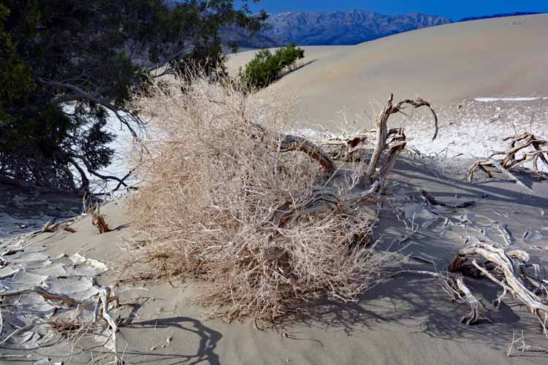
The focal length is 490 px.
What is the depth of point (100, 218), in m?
4.621
